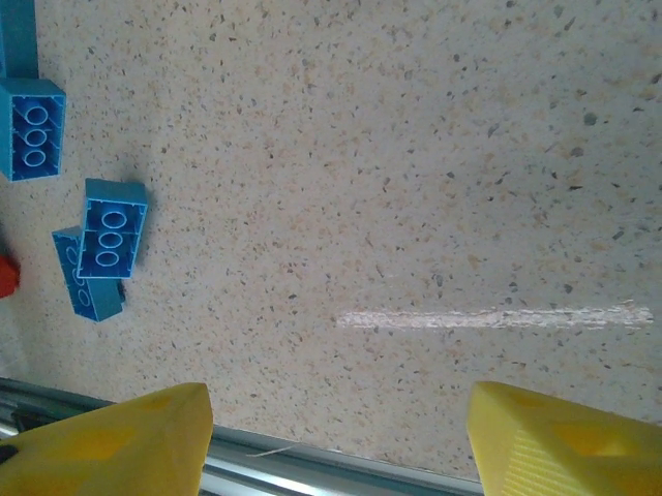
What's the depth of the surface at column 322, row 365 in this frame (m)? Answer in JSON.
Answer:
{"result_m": 0.217}
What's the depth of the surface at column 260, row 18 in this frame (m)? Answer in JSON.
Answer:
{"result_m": 0.171}
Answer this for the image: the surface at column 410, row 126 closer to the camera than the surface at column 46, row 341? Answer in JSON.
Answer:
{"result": true}
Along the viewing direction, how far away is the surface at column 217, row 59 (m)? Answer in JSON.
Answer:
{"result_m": 0.189}
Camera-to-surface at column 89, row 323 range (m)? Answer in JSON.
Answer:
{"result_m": 0.343}
